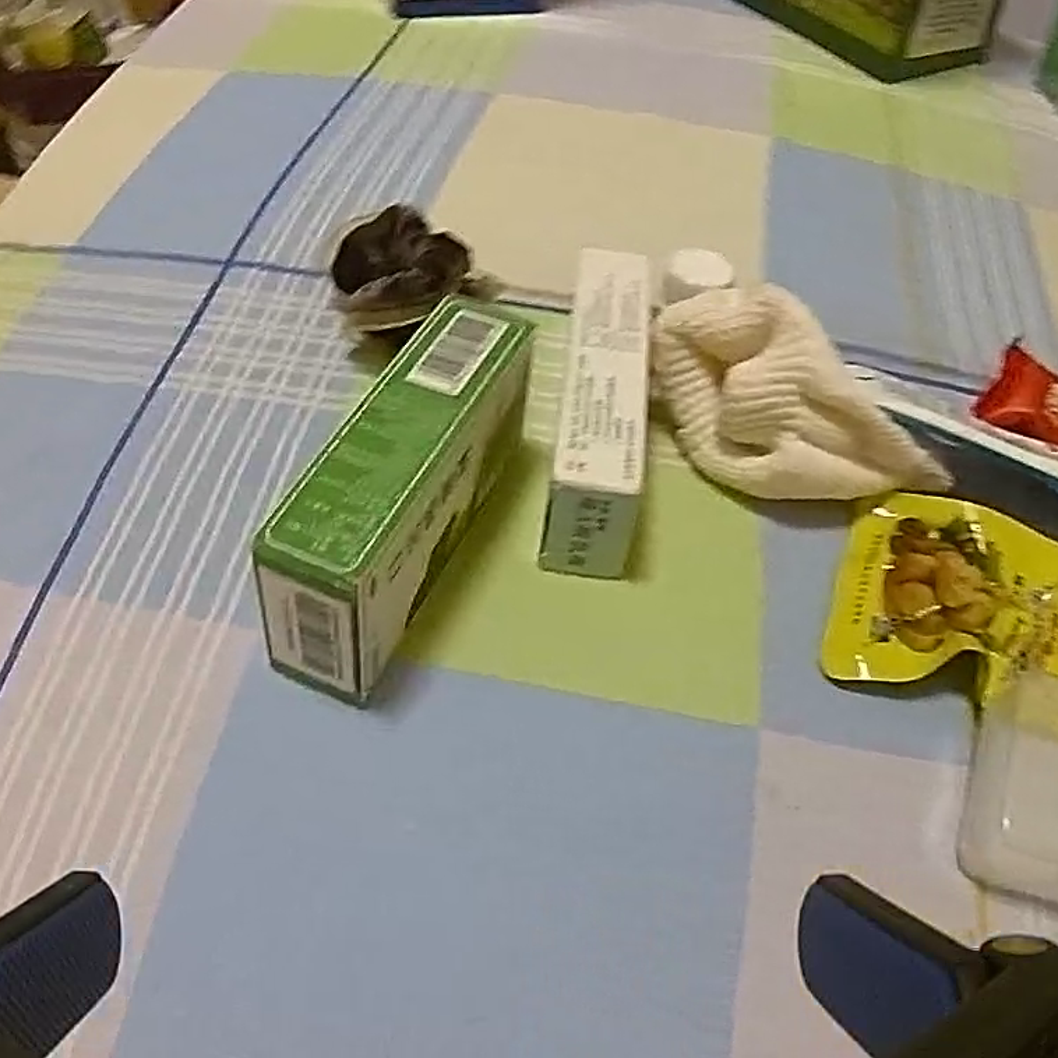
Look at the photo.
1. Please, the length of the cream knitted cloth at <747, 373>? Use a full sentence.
The longest visible dimension of the cream knitted cloth at <747, 373> is 85 millimetres.
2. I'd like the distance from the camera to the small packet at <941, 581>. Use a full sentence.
From where the picture was taken, the small packet at <941, 581> is about 307 millimetres away.
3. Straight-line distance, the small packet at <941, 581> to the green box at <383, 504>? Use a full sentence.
The estimated distance from the green box at <383, 504> to the small packet at <941, 581> is 179 millimetres.
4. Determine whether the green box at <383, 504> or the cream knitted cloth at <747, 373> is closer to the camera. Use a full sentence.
The nearer to the camera, of the green box at <383, 504> and the cream knitted cloth at <747, 373>, is the green box.
